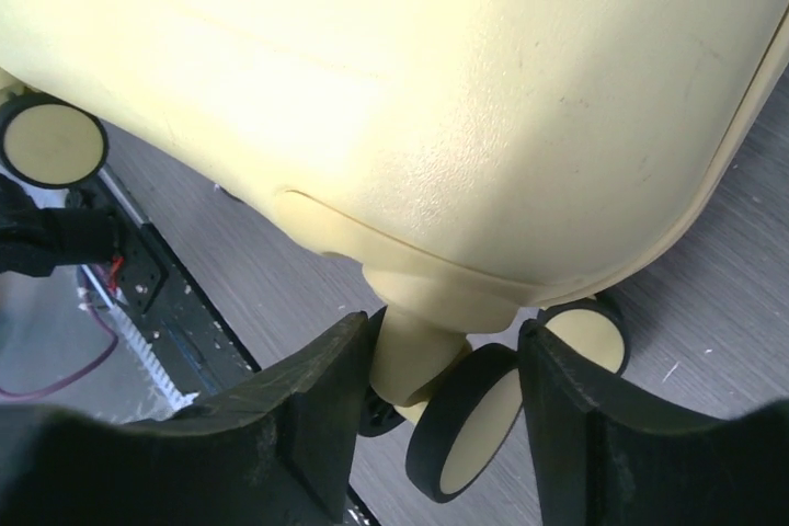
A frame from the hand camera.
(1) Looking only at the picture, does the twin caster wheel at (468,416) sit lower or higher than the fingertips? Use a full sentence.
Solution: The twin caster wheel at (468,416) is lower in the picture.
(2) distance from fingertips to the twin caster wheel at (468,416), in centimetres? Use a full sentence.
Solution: From the fingertips, the distance to the twin caster wheel at (468,416) comes to 2.9 centimetres.
